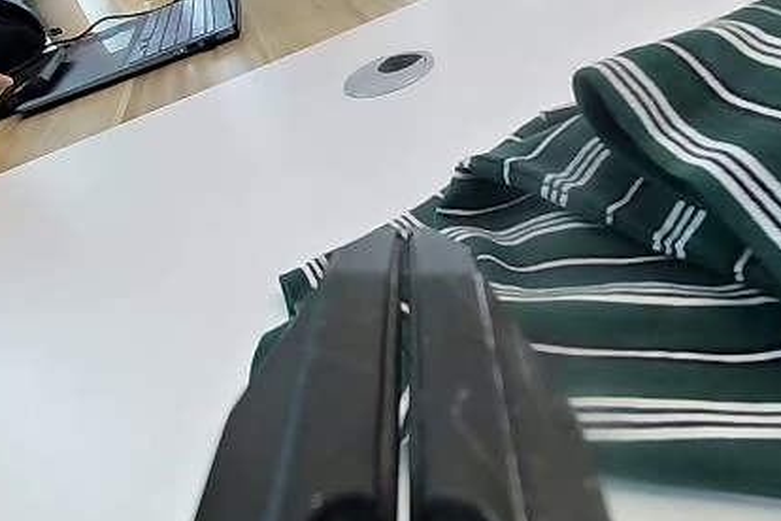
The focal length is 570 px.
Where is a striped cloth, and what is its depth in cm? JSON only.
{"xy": [725, 242], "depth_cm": 15.1}
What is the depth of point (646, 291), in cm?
15.0
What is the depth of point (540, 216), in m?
0.193
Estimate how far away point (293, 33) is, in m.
0.523
